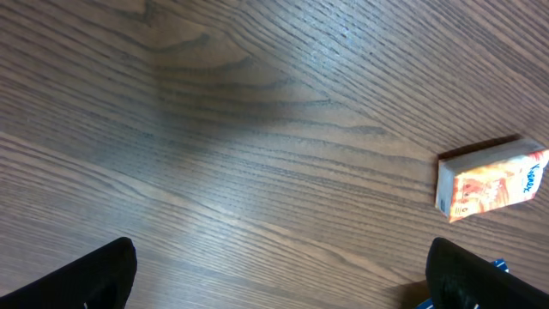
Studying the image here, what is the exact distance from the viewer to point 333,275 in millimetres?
287

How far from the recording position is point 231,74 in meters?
0.188

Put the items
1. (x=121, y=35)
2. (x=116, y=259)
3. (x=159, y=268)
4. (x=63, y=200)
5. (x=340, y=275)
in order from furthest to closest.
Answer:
1. (x=340, y=275)
2. (x=159, y=268)
3. (x=63, y=200)
4. (x=121, y=35)
5. (x=116, y=259)

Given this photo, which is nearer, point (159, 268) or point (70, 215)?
point (70, 215)

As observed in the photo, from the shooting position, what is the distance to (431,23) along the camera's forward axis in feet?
0.609

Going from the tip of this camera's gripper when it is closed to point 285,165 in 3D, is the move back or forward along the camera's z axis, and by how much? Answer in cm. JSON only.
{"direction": "forward", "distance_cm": 12.8}

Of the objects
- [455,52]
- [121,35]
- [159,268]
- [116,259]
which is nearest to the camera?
[116,259]

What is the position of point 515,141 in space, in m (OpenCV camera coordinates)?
(0.203, -0.012, 0.234)

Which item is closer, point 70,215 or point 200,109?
point 200,109

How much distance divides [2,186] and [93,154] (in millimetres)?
76

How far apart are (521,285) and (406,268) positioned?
261 mm

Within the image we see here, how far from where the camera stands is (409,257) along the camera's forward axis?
287mm

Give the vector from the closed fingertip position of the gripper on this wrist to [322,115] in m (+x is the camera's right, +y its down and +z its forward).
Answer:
(0.035, -0.063, 0.112)

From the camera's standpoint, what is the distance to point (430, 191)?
250 millimetres

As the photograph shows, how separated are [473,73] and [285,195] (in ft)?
0.558

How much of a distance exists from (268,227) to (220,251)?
0.172 feet

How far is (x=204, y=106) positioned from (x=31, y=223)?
178mm

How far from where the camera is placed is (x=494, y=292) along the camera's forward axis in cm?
6.4

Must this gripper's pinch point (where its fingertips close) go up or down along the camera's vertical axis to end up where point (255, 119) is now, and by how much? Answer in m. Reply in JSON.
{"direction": "up", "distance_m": 0.060}

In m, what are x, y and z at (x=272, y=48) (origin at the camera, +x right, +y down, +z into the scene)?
(-0.003, -0.070, 0.184)

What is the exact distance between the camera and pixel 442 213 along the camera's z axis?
26.3cm

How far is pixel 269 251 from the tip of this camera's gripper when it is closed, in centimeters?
17.8

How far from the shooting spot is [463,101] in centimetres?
21.3

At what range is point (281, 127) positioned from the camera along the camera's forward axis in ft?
0.686

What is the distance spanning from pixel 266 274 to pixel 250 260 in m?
0.025

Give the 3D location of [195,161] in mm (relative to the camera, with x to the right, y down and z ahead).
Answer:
(-63, 5, 215)

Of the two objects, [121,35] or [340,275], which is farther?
[340,275]
